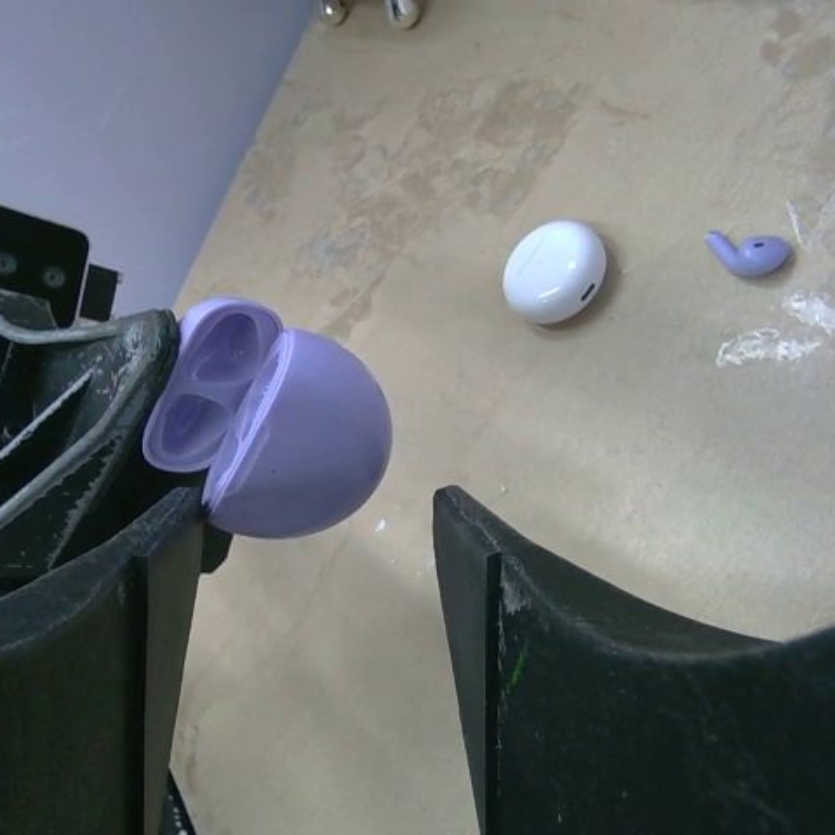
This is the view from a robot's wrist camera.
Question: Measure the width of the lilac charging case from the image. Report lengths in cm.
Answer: 4.9 centimeters

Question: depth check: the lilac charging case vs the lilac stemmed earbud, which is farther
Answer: the lilac stemmed earbud

